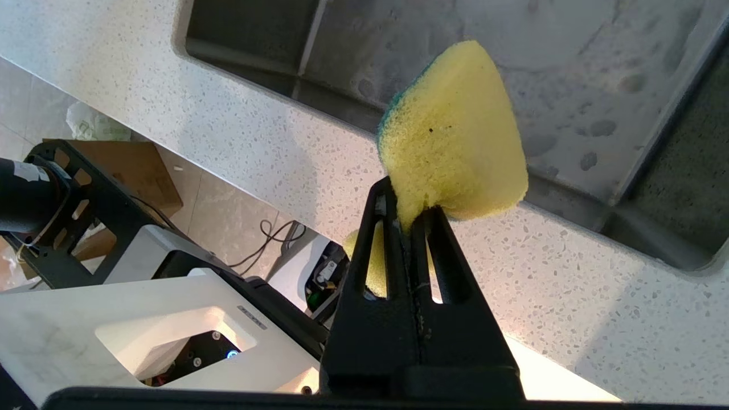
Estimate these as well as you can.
> So how far away from us is the spot at x=82, y=301 in this picture, in centimetres? Just the number.
25.4
> Depth estimate for the spot at x=661, y=381, please. Give it in centimetres. Just the number.
25.1
> Tell me how far into the scene the spot at x=630, y=105 sits, measured from the camera. Give it in centimetres. Just the number.
41.6
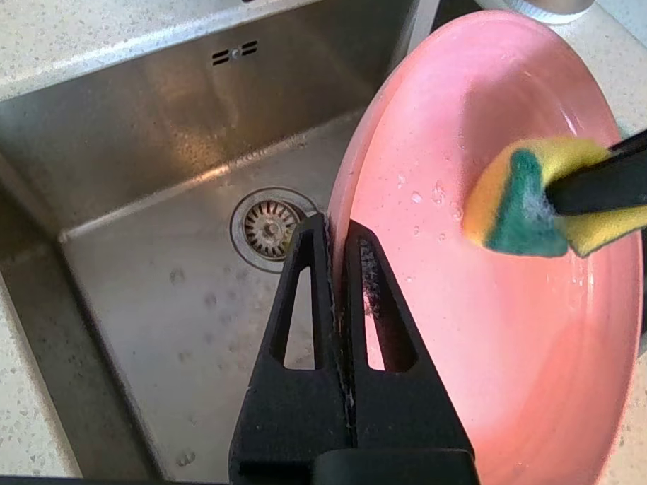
> So how far away from us is the spot at x=99, y=54 in this picture, in centimetres? Just the number.
36.8
> Depth estimate for the spot at x=479, y=122, please. Give it in centimetres. Just the number.
20.2
> Tell me how far into the scene the spot at x=44, y=243 sits, measured from the camera. Give it in centimetres. Just the number.
46.2
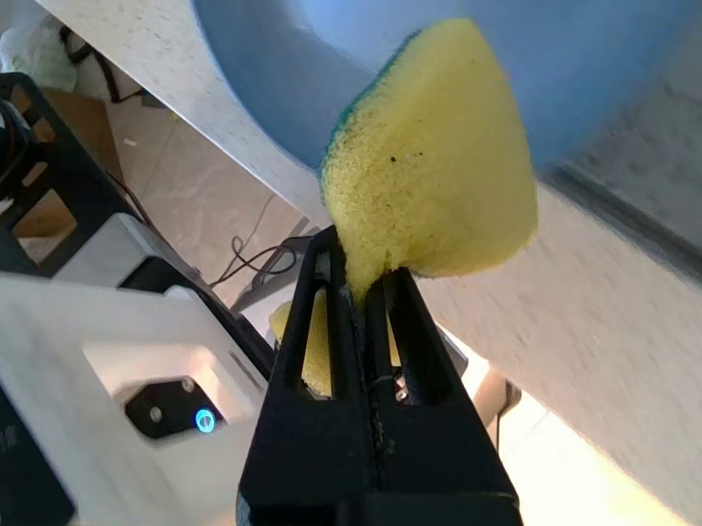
> So how far away from us is the spot at x=39, y=29 in this picture, in centimetres? Just the number.
162.7
> Depth estimate for the spot at x=183, y=223, please. Give it in centimetres. Just the number.
153.0
> Tell me how far into the scene the spot at x=469, y=311 sits, measured from the camera. Give it in centimetres. Just the number.
31.2
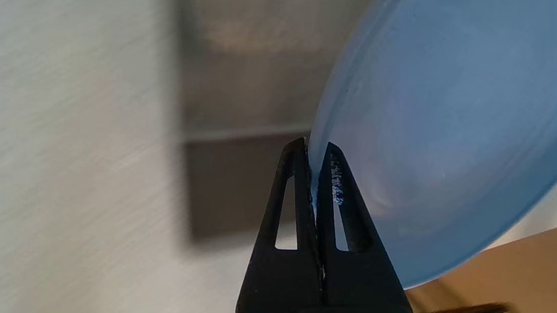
> So how far away from us is the spot at x=5, y=43 in this picture, in centimetres? Just the number.
16.3
> Depth estimate for the spot at x=24, y=164, please. Give it in centimetres. Just the number.
19.3
> Tell me how far into the scene the spot at x=440, y=71 sits, measured from the camera. Give it in centimetres. Just the number.
16.6
